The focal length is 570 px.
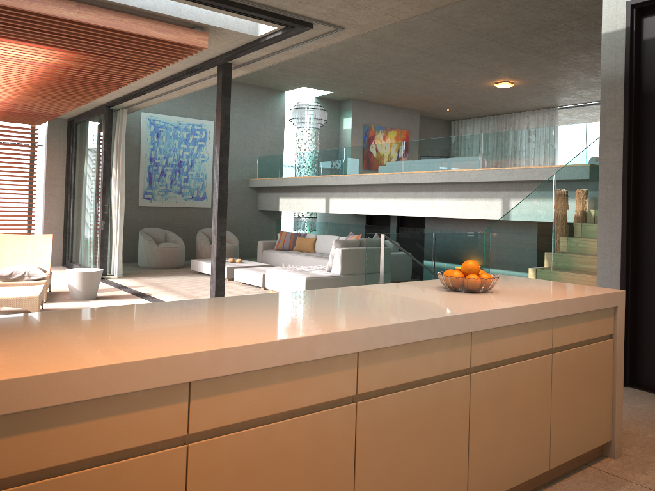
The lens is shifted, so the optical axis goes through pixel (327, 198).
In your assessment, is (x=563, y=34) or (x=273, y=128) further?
(x=273, y=128)

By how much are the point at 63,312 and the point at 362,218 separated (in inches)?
460

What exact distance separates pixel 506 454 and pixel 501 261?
3651 mm

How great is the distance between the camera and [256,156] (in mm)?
14154

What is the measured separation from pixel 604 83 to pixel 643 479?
2950 mm

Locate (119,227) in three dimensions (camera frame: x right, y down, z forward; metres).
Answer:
(-3.60, 0.51, 9.79)

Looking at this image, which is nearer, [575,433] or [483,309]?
[483,309]

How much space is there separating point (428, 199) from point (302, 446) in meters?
8.19

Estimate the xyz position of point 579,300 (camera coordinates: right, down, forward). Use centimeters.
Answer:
(125, 51, 280)

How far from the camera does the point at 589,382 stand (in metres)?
2.89

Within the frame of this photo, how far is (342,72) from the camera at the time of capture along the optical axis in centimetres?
1246

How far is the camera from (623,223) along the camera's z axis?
4357 mm

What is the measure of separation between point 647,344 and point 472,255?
467cm

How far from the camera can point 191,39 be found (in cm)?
517

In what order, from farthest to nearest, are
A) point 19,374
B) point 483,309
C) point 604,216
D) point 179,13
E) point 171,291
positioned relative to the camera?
point 171,291, point 179,13, point 604,216, point 483,309, point 19,374

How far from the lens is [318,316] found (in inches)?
82.4

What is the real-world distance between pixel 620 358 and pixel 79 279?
21.4 ft

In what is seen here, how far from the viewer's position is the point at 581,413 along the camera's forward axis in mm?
2848

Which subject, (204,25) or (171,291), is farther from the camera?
(171,291)

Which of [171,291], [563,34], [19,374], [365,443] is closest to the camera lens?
[19,374]

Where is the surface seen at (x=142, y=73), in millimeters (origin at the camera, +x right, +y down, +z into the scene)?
(-2080, -1404, 6350)

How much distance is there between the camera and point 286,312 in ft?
7.05

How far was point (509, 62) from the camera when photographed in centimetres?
1126
